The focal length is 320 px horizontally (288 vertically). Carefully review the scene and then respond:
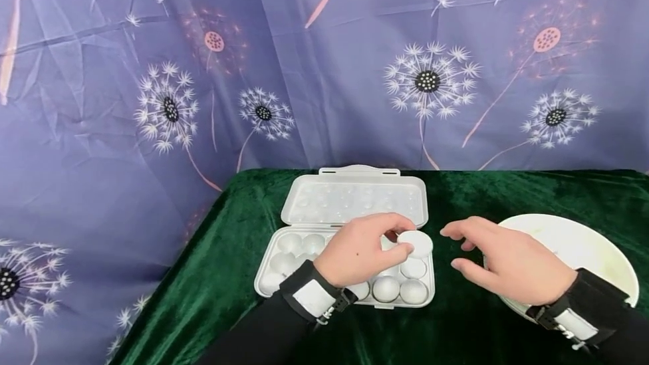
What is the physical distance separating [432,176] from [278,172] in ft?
1.30

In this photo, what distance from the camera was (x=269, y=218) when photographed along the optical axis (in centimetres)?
71.5

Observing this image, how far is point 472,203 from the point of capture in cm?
65.6

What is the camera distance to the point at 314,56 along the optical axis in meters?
0.58

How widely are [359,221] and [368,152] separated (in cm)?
37.2

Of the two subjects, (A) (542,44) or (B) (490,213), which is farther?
(B) (490,213)

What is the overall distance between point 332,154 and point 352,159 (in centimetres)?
5.0

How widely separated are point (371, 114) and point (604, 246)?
475 mm

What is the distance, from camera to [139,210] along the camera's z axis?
52.6 centimetres

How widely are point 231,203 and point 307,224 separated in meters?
0.23

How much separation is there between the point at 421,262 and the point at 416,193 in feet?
0.61

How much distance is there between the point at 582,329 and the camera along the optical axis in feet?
0.96

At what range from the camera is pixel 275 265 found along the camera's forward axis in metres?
0.60

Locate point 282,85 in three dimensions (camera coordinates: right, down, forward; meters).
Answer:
(-0.085, -0.220, 0.653)

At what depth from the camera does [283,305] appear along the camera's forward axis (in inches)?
14.51

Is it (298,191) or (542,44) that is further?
(298,191)

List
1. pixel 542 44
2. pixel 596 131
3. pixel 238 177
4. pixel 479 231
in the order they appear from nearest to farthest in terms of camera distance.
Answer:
pixel 479 231, pixel 542 44, pixel 596 131, pixel 238 177

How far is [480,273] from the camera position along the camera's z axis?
0.36m

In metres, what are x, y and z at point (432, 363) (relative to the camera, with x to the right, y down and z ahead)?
(0.154, 0.287, 0.446)

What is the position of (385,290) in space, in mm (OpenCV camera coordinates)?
(99, 193, 510)

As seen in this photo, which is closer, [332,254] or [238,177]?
[332,254]

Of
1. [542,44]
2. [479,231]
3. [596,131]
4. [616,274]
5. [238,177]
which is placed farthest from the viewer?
[238,177]

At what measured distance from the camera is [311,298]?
369mm
